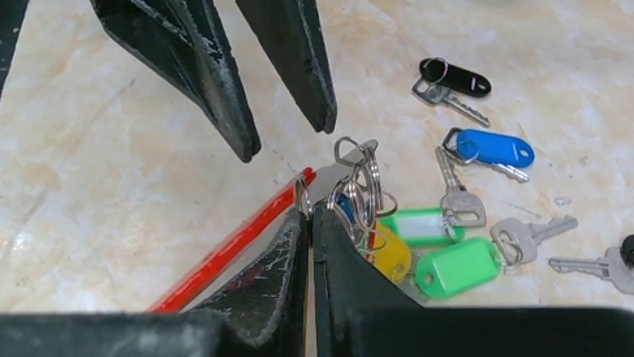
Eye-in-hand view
Q: If a hand at the photo's centre reaches for the green tag at <466, 265>, does it go left or right?
A: Right
Q: If someone wants to set a spoon beside the black key at <440, 73> on the side opposite the gripper, which side, left or right, in the camera's view should they use?
A: Right
Q: Which side edge of the image, left or right, would the black key at <440, 73> reach first if pushed sideways along the shortest route out?
A: Right
Q: Reading the photo left to right like a line of English text, do you come to the blue key at <478, 145> after or before the photo's centre?
A: After
Q: Is the gripper's right side, from the camera's view, the side facing the green tag at <466, 265>?
A: Yes
